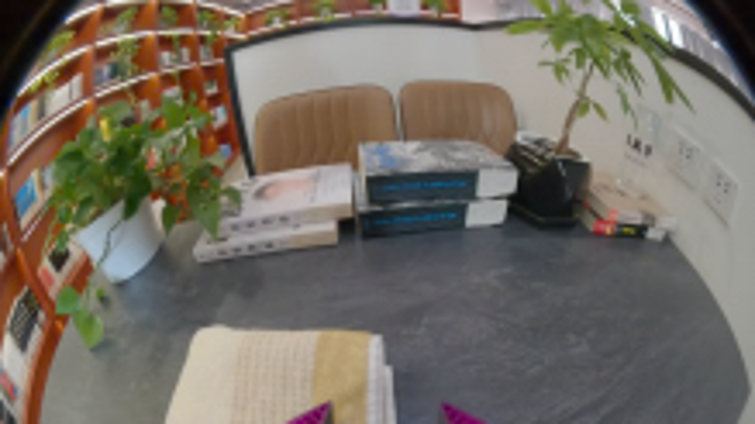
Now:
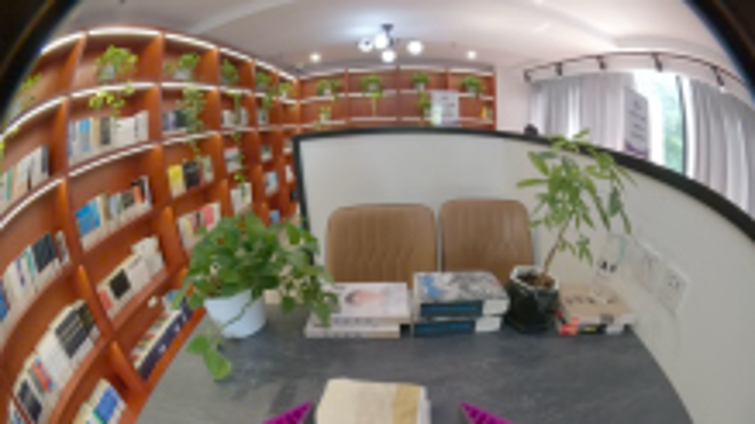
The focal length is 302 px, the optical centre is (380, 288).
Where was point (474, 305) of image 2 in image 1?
[461, 178]
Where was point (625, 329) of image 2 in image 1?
[666, 237]
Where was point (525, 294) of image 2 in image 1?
[543, 164]
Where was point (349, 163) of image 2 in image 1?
[290, 65]
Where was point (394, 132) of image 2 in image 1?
[344, 26]
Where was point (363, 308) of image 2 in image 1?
[278, 202]
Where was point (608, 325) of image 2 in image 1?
[649, 228]
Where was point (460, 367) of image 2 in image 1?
[448, 285]
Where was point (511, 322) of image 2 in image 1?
[522, 211]
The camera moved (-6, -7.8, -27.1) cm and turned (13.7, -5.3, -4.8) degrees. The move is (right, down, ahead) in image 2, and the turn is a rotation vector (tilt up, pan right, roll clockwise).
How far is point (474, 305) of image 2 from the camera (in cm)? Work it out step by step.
Match in image 1: (461, 178)
Lens distortion: too large to triangulate
Depth by eye ≈ 64.1 cm
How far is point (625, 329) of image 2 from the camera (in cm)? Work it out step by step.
Match in image 1: (666, 237)
Lens distortion: too large to triangulate
Depth by eye ≈ 60.8 cm
